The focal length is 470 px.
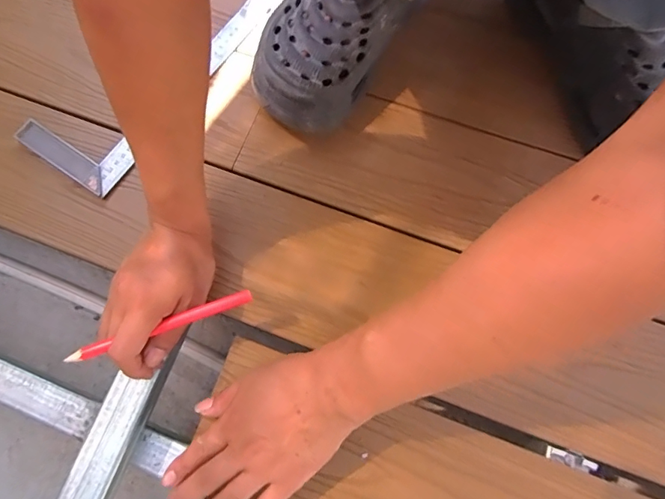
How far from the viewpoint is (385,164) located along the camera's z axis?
504 millimetres

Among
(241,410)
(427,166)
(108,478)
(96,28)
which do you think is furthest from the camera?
(427,166)

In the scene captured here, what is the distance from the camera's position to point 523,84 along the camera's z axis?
21.38 inches

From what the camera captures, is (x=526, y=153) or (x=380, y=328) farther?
(x=526, y=153)

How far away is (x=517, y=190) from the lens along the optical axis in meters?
0.487

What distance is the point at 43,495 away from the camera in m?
0.499

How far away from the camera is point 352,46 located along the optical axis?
1.525 feet

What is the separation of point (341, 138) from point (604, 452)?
378mm

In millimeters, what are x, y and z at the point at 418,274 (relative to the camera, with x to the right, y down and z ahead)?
(83, 25, 477)

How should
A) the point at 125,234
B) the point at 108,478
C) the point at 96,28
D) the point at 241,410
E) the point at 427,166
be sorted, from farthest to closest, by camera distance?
the point at 427,166, the point at 125,234, the point at 108,478, the point at 241,410, the point at 96,28

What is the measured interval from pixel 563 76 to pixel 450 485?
0.419 m

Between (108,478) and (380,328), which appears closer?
(380,328)

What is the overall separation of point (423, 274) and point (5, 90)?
0.496 metres

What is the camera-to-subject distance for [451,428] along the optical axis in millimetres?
437

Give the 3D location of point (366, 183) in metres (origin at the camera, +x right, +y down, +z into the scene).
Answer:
(0.034, -0.069, 0.497)

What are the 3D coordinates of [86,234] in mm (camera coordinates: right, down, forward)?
(-250, -15, 453)

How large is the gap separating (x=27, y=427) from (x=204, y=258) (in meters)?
0.333

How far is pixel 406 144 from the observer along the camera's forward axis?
1.686ft

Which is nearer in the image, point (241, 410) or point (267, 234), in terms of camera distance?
point (241, 410)

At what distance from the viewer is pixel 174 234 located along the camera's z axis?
41.0 cm

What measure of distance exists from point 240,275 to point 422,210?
0.198 metres

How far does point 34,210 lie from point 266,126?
0.257 metres

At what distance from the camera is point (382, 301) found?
462mm
